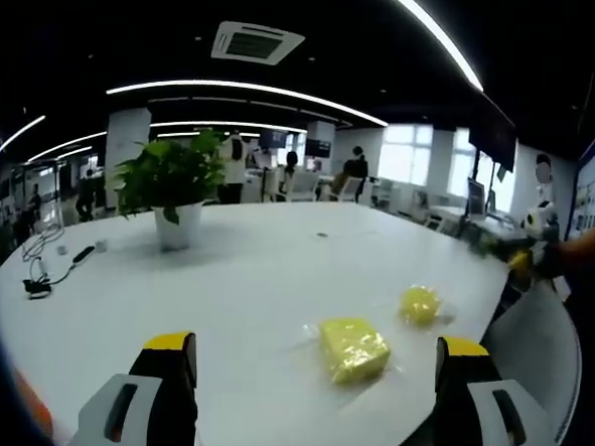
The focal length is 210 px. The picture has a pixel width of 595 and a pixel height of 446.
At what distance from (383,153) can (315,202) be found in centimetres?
465.9

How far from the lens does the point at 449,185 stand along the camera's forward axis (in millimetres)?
3703

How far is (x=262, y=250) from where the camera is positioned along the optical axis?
0.598 metres

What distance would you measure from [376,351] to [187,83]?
175.60 inches

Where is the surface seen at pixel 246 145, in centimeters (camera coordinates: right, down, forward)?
(-71.4, -106.1, 273.2)

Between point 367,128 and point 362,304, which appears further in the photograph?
point 367,128

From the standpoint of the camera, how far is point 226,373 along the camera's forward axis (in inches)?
8.31

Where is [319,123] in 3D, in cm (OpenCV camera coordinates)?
(60.1, -296.4, 581.6)

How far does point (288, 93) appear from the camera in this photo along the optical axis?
3.792 meters

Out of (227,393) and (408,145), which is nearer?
(227,393)

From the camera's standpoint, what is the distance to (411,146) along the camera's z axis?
4.458 meters

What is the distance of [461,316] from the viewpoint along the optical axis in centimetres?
31.8

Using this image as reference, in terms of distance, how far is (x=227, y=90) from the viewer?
158.64 inches

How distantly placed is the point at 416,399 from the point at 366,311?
0.200m

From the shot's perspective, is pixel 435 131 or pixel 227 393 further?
pixel 435 131

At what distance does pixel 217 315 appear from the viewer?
0.319 meters

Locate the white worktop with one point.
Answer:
(256,267)

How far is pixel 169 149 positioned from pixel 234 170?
238.1 cm
